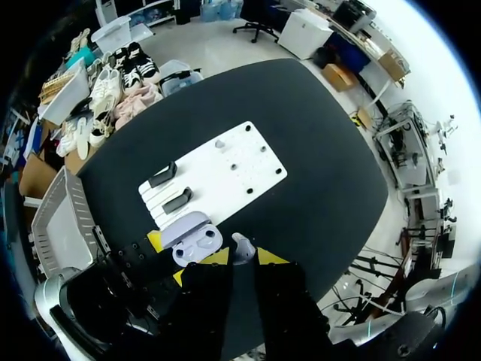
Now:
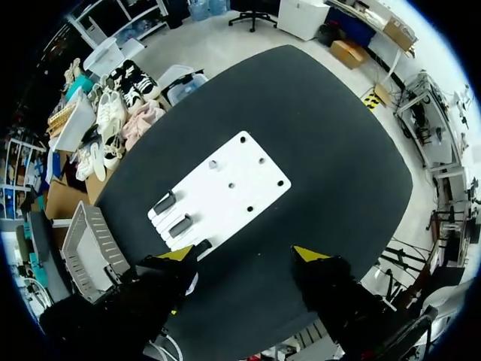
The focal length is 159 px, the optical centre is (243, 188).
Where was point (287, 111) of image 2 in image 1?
[287, 112]
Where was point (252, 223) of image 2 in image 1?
[250, 205]
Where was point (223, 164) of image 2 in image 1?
[228, 146]
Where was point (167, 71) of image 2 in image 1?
[166, 63]
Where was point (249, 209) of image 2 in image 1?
[248, 191]
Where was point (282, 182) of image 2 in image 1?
[280, 170]
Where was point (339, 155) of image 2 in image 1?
[328, 156]
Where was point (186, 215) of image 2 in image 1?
[187, 189]
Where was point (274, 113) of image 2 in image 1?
[276, 112]
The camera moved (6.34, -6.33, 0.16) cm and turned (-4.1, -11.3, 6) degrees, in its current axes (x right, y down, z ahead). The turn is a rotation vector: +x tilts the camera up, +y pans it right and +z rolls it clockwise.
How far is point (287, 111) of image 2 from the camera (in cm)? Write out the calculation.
In image 1: (287, 112)
Lens distortion: too large to triangulate
Depth ≈ 34.2 cm
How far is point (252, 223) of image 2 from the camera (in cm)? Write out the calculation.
In image 1: (250, 205)
Lens distortion: small
Corrected for the turn = (250, 205) rotated by (4.1, 11.3, -6) degrees = (283, 191)
Disparity in y = 191 - 223 = -32 px
Pixels from centre = 191 - 188 = 3 px
Depth = (focal length × move down - pixels from centre × move ahead) / disparity = (159 × (-6.33) - 3 × 0.16) / (-32) = (-1006.47 - 0.48) / (-32) = -1006.95 / (-32) = 31.5 cm
